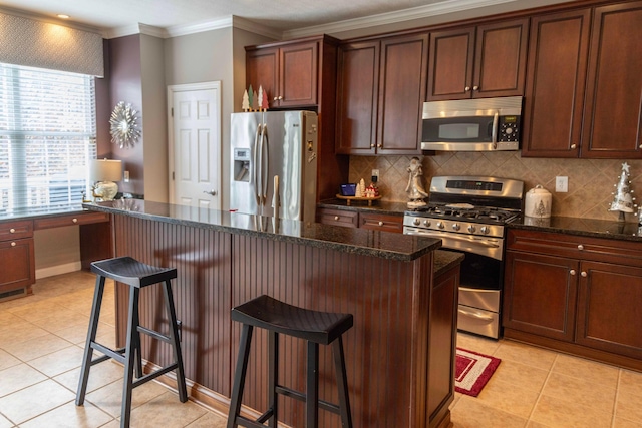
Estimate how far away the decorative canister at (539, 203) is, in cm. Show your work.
Opposite edges: (538, 184), (538, 218)
True span ≈ 26.5 cm
Span in pixels = 218 - 184 = 34 px
Focal length ≈ 460 px
Distance from the camera = focal length * true span / span in pixels = 460 * 26.5 / 34 = 358.5 cm
